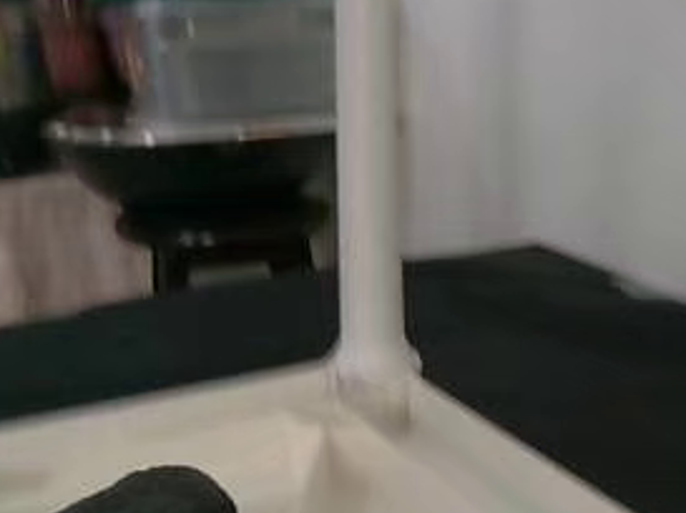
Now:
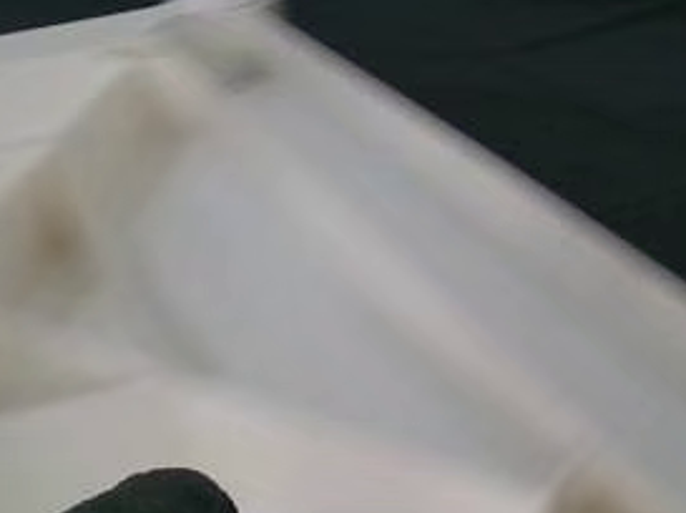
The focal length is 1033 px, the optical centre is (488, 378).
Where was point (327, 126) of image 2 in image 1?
[512, 498]
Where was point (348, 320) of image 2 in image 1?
out of view
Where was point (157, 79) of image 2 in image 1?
[344, 440]
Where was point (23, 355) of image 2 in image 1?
out of view
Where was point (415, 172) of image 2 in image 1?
out of view
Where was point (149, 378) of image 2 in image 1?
out of view
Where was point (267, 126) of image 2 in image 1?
[457, 494]
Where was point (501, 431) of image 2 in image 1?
out of view
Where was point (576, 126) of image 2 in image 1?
out of view
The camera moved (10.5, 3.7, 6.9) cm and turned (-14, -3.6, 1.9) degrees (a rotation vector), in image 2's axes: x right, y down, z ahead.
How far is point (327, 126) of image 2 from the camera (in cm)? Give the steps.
In image 1: (512, 498)
Lens distortion: small
With the camera's turn undone = (512, 498) rotated by (14, 3.6, -1.9) degrees = (577, 242)
Shift in x = 577 - 327 = 250 px
Pixels from centre = 577 - 488 = 89 px
Depth = (focal length * move right - pixels from centre * move ahead) / shift = (1033 * 10.5 - 89 * 6.9) / 250 = (10846.5 - 614.1) / 250 = 10232.4 / 250 = 40.9 cm
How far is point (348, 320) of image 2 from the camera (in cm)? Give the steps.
In image 1: out of view, so can't triangulate
Estimated depth ≈ 29.5 cm
